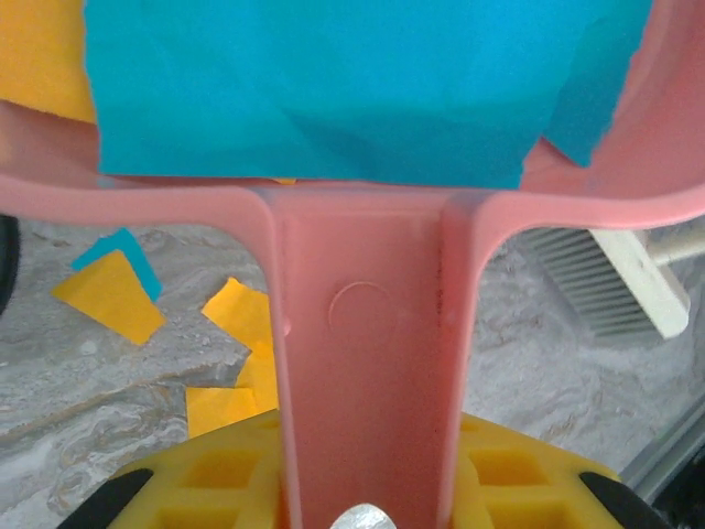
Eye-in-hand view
depth of the tilted pink dustpan near (x=365, y=331) - 0.06 m.
depth to the spot at (x=204, y=193) - 0.05 m.
depth reading for the spot at (x=513, y=277) - 0.47 m.
deeper of the spot at (x=327, y=127) and the spot at (x=191, y=487) - The spot at (x=327, y=127).
depth reading for the spot at (x=118, y=116) - 0.08 m.
line length the spot at (x=376, y=92) to the tilted pink dustpan near (x=365, y=331) - 0.05 m.
